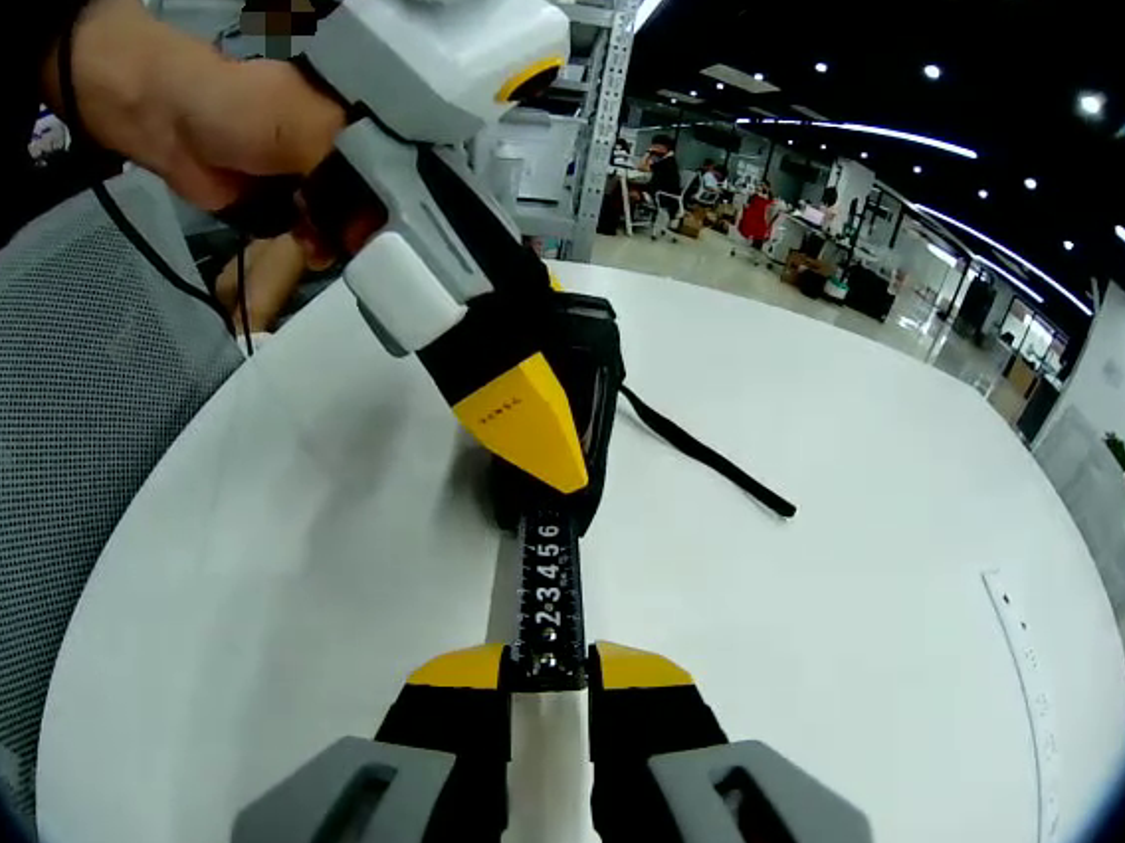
**What's the range from the camera to the black tape measure at column 551, row 650?**
114 millimetres

**Set the gripper width for the black tape measure at column 551, row 650: how wide is it?**
20 millimetres

